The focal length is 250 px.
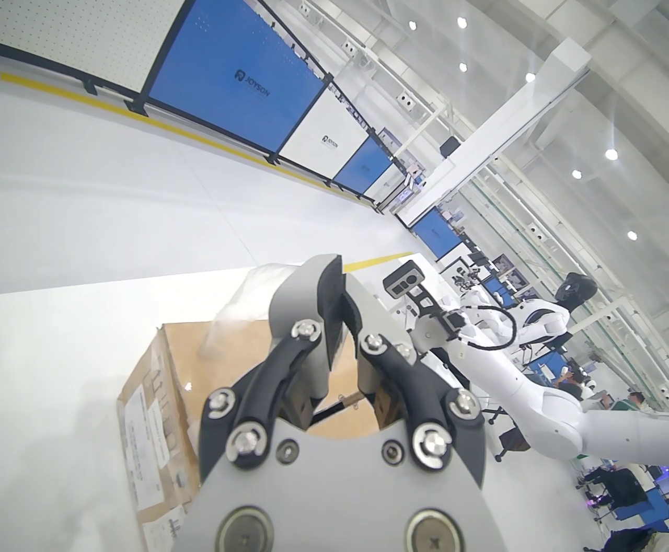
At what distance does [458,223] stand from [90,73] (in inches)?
318.63

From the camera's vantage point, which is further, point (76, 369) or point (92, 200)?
point (92, 200)

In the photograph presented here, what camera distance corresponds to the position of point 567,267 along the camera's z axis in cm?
619.8

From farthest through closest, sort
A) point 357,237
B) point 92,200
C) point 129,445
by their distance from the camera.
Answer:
point 357,237, point 92,200, point 129,445

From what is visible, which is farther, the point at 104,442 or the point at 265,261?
the point at 265,261

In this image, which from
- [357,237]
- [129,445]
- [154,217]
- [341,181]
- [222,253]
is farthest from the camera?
[341,181]

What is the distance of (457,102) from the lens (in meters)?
6.878

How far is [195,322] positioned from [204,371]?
4.9cm

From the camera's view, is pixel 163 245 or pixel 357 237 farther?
pixel 357 237

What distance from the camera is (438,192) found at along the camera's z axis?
7.063 metres

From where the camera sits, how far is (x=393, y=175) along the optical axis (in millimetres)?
6092

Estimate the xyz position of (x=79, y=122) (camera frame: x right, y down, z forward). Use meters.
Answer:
(-1.515, -0.887, 1.309)

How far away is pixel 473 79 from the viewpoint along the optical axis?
6.411 m

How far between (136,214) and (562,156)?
8.966m

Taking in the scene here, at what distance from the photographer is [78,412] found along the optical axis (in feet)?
0.802

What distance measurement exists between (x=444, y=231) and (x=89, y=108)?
25.895 feet

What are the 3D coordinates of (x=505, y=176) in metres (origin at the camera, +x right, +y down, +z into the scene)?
(4.686, -2.854, 6.959)

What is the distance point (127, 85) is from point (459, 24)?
25.732 feet

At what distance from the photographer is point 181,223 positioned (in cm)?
144.1

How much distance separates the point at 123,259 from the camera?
105.7cm

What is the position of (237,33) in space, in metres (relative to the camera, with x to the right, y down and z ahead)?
(-0.801, -1.855, 1.787)

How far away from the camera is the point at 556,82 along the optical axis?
5191 millimetres

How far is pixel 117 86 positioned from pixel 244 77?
3.190ft
